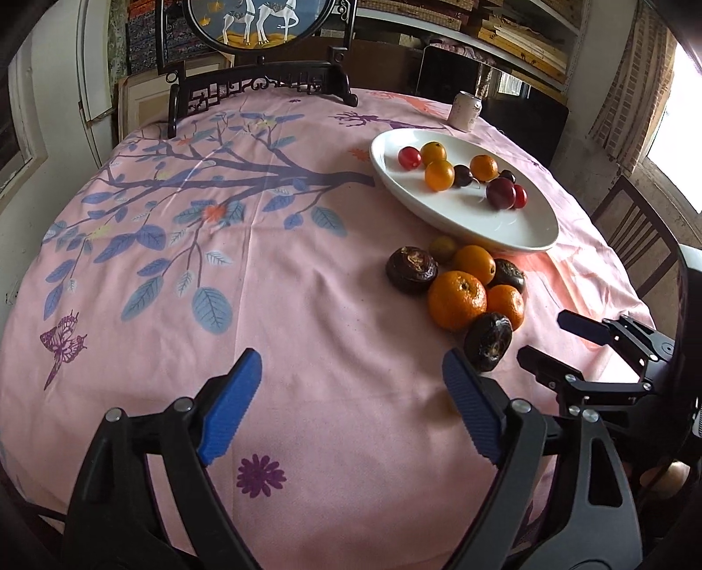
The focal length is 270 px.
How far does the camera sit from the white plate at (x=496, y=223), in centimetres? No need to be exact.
approx. 27 cm
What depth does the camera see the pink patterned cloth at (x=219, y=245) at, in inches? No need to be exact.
approx. 8 in
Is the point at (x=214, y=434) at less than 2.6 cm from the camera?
no
